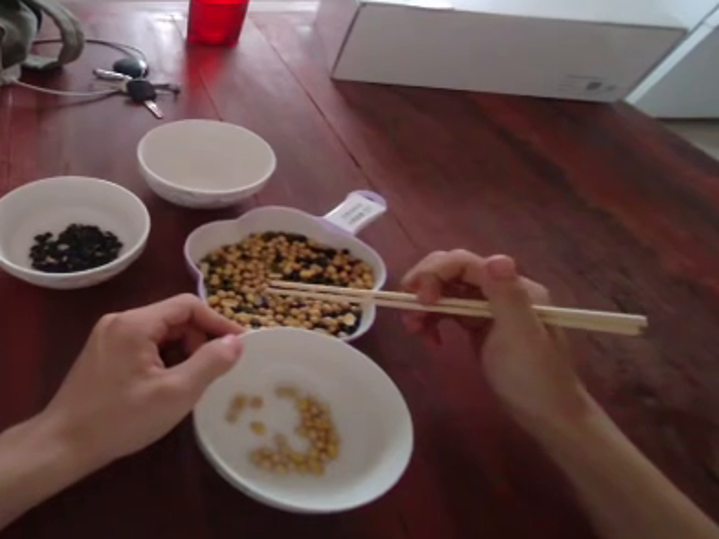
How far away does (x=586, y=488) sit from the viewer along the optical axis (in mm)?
395

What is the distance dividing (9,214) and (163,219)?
0.149m

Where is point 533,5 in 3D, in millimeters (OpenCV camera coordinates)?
(198, -390, 686)

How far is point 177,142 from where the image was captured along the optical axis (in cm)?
46.6

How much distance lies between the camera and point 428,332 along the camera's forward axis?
438 mm

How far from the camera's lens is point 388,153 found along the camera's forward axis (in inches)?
24.59

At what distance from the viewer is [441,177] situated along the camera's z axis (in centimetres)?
62.0

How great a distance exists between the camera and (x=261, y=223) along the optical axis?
479 mm

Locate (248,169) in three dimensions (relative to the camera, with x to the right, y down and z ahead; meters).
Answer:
(-0.085, -0.105, 0.476)

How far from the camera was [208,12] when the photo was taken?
64.3 cm

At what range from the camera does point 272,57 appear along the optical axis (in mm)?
708

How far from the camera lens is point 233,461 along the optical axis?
0.373 metres

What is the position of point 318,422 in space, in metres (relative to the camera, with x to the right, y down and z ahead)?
(-0.029, 0.121, 0.407)

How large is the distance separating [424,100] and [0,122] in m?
0.494
